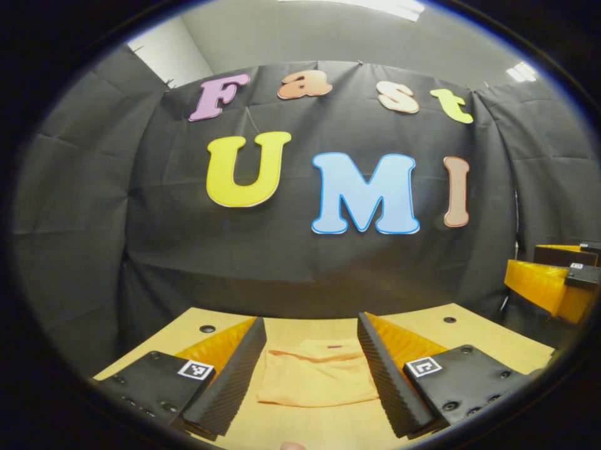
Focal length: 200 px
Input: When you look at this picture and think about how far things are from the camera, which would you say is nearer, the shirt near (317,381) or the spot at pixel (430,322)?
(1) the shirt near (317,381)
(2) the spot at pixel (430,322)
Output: 1
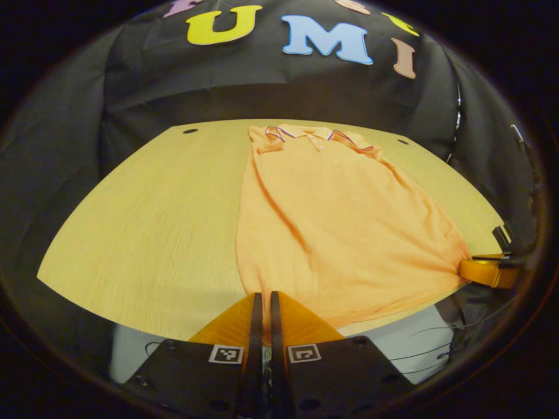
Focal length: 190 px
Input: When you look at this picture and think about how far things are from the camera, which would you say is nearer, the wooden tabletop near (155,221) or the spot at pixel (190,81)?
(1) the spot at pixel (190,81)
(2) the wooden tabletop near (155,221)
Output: 2
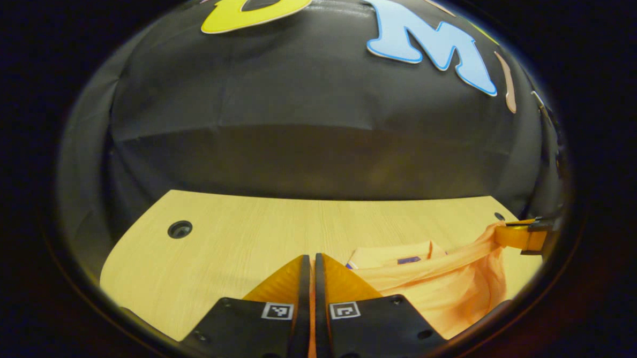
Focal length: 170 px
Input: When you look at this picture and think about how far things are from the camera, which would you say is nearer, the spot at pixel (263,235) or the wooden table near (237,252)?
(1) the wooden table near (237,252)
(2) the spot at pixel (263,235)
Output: 1
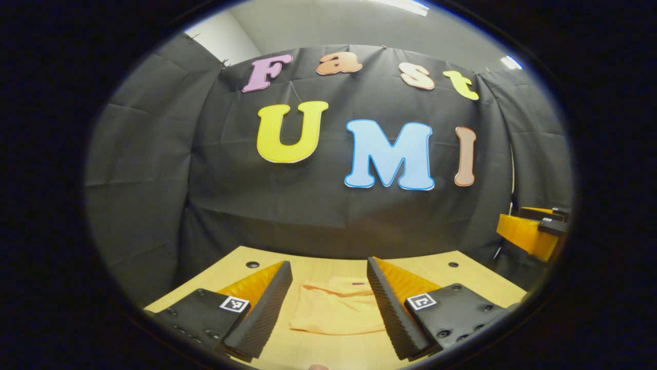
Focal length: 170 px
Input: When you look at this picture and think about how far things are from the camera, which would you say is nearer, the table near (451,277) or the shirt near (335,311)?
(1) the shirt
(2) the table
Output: 1
